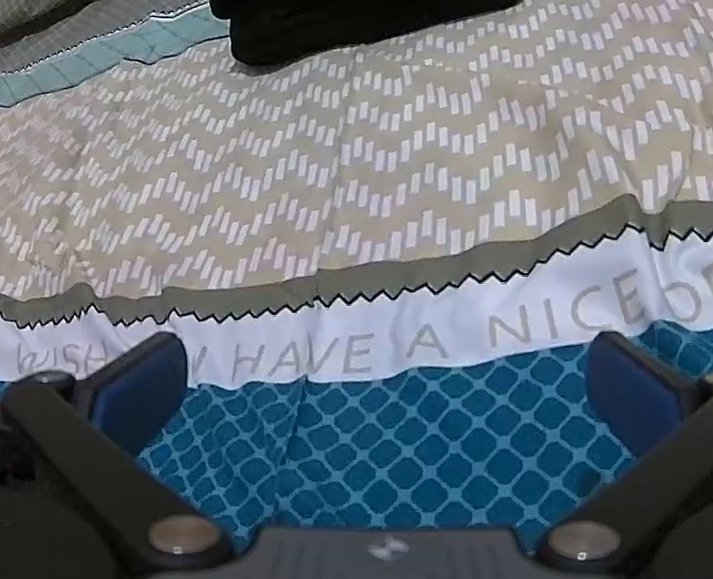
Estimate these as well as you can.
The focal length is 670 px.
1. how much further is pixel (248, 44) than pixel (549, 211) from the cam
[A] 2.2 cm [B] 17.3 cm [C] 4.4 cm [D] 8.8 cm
B
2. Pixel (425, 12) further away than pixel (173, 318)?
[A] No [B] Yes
B
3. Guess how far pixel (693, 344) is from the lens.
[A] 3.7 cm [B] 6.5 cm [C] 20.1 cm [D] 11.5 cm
C
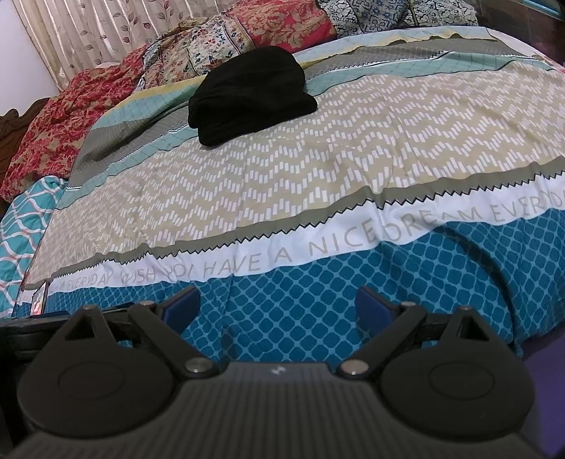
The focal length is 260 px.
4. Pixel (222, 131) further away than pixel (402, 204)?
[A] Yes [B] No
A
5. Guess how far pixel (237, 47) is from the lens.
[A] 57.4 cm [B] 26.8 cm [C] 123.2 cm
A
